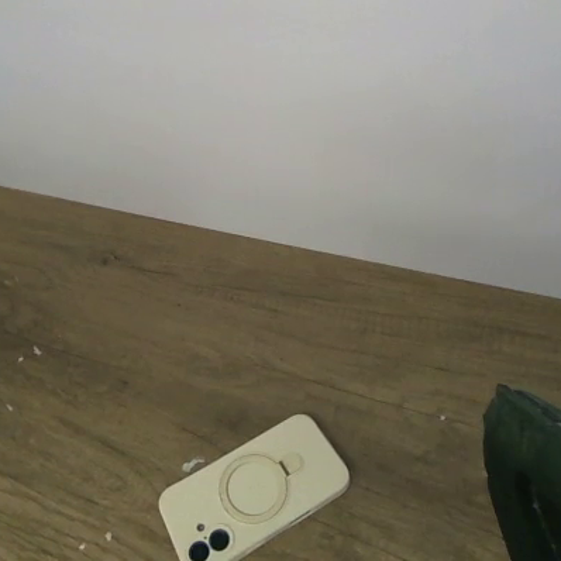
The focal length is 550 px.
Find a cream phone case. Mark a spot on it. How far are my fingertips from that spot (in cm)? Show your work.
Where the fingertips would meet: at (227, 421), depth ≈ 9.5 cm
Cream phone case: at (226, 510), depth ≈ 44.2 cm
Ahead = object depth - fingertip depth = 44.2 - 9.5 = 34.7 cm
Right of the fingertips ≈ 0.5 cm
Down from the fingertips ≈ 19.9 cm
Straight-line distance = sqrt(ahead^2 + right^2 + down^2) = sqrt(34.7^2 + 0.5^2 + 19.9^2) = 40.0 cm
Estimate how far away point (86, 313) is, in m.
0.651
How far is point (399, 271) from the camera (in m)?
0.614
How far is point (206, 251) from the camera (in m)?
0.694
